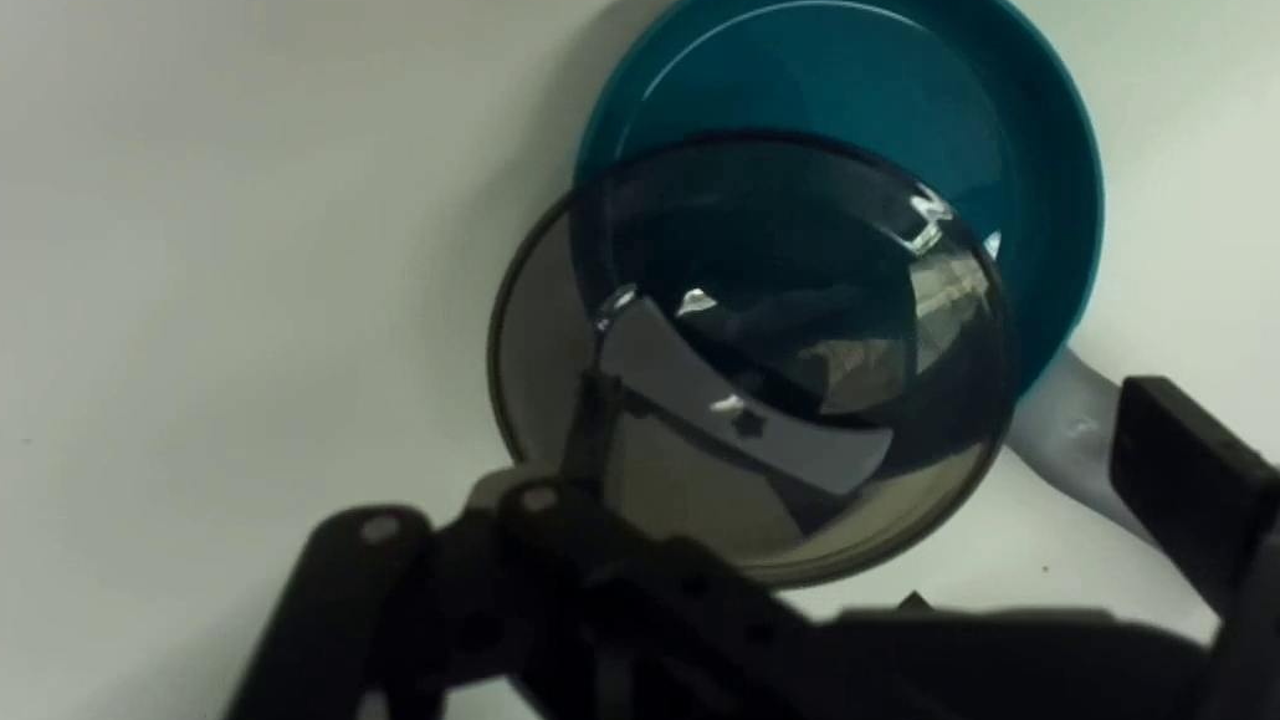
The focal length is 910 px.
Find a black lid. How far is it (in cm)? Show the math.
Pixel: (752, 322)
Edge pixels: (523, 244), (996, 443)
Size in the image = √((996 − 523)² + (443 − 244)²) = 513 px
Real size ≈ 10.9 cm
Distance = focal length × real size / size in the image = 910 × 10.9 / 513 = 19.3 cm
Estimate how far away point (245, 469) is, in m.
0.215
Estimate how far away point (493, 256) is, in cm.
21.2
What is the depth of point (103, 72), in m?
0.198
